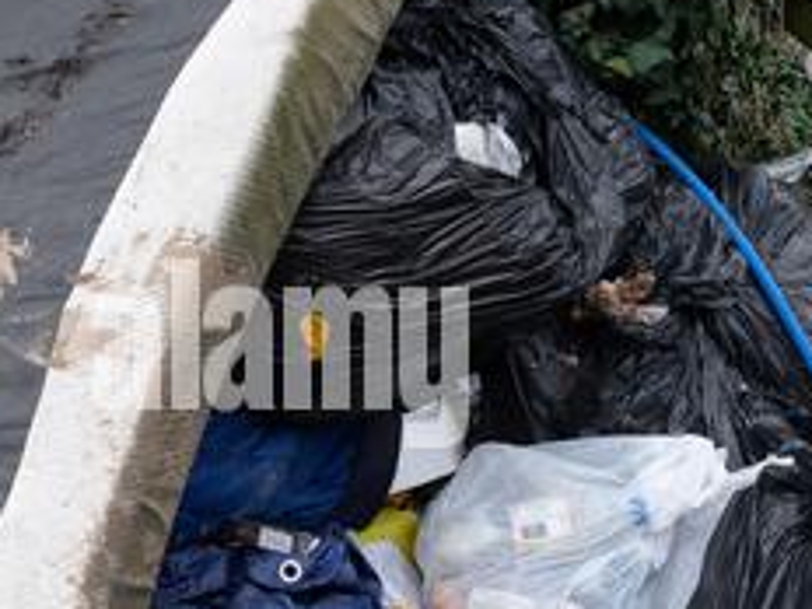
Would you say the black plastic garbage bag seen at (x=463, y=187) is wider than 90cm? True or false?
false
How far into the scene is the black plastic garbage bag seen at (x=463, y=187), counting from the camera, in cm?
about 211.0cm
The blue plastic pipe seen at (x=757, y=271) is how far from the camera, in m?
about 2.542m
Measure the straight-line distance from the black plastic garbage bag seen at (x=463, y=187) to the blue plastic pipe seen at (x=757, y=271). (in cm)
about 67.2cm
